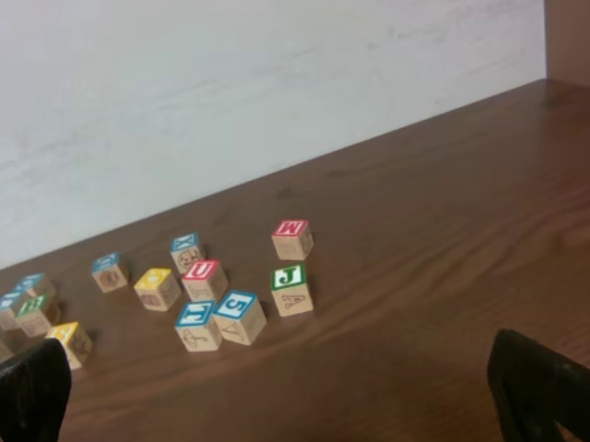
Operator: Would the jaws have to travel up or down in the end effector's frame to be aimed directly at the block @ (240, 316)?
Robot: down
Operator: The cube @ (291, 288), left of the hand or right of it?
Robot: right
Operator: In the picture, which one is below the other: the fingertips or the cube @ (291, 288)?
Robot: the fingertips
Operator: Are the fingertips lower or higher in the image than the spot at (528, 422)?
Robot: higher
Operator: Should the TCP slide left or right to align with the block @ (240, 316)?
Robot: left
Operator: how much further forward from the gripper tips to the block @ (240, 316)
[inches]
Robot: 7.7 inches
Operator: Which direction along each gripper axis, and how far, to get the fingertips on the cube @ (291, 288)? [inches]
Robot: right 0.6 inches, down 4.7 inches and forward 8.6 inches
